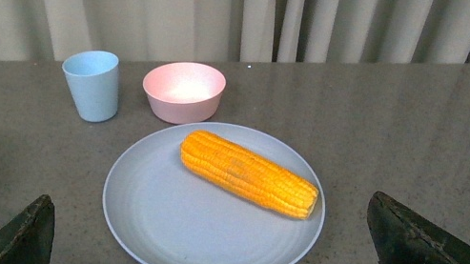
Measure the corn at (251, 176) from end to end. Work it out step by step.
Actual span: about 15.4 cm
Endpoints: (182, 142), (313, 207)
Apparent span = sqrt((313 - 182)^2 + (207 - 142)^2) = 146 px
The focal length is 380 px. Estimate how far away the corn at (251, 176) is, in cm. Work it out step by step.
Depth = focal length * actual span / apparent span = 380 * 15.4 / 146 = 40.1 cm
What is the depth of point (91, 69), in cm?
56.4
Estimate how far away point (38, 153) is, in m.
0.495
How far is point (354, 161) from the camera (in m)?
0.475
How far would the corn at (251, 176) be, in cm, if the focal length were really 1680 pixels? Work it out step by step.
Depth = focal length * actual span / apparent span = 1680 * 15.4 / 146 = 177.2 cm
